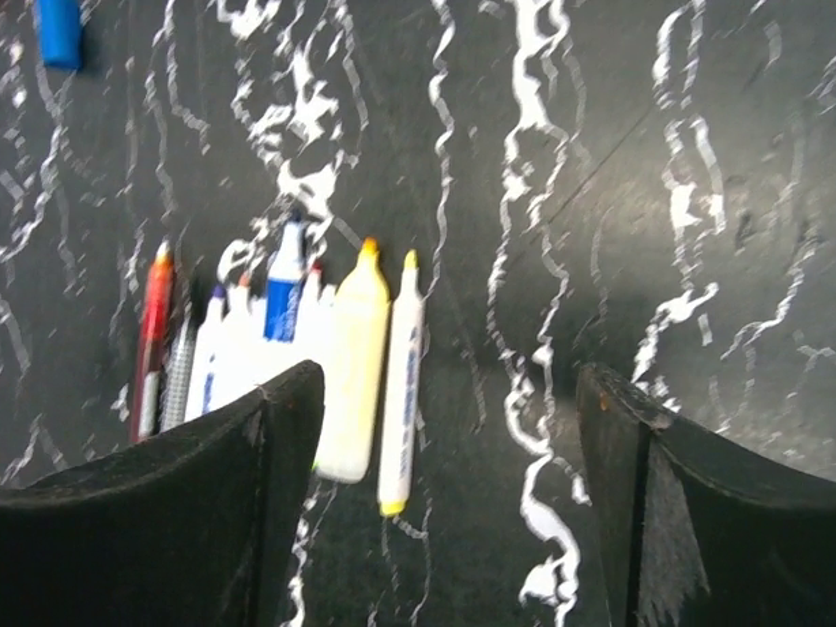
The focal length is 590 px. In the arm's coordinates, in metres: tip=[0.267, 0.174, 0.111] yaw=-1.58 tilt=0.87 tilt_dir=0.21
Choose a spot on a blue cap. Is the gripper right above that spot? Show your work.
Blue cap: pixel (59, 27)
Spot straight below the gripper: (518, 341)
Offset right in the image ≈ -0.214 m
Offset up in the image ≈ 0.146 m
Image right, in the arm's axes = (cos(yaw), sin(yaw)) = (cos(-1.58), sin(-1.58)) = (-0.009, -1.000)
Image up, in the arm's axes = (-sin(yaw), cos(yaw)) = (1.000, -0.009)
Move = offset right × image right + offset up × image up = -0.214 × (-0.009, -1.000) + 0.146 × (1.000, -0.009) = (0.148, 0.213) m
New position = tip + move = (0.267, 0.174) + (0.148, 0.213) = (0.415, 0.387) m
Distance to move = √(0.148² + 0.213²) = 0.259 m
Lined up (within 0.02 m)? 0.259 ≥ 0.02, so no
